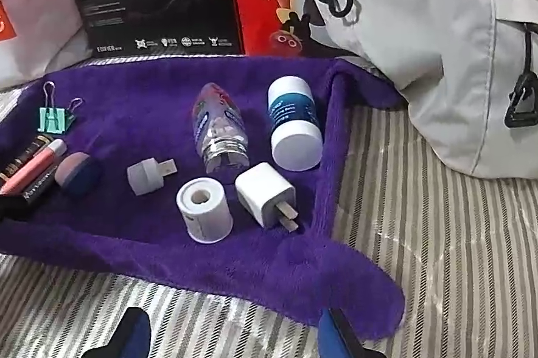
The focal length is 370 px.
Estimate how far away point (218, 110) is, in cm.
26.4
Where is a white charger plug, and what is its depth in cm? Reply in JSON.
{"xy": [265, 194], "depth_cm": 22.0}
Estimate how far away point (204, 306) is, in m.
0.216
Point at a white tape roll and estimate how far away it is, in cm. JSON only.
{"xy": [201, 200], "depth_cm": 23.2}
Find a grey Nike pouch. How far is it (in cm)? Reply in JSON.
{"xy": [529, 58], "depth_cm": 15.5}
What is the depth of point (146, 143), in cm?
31.0
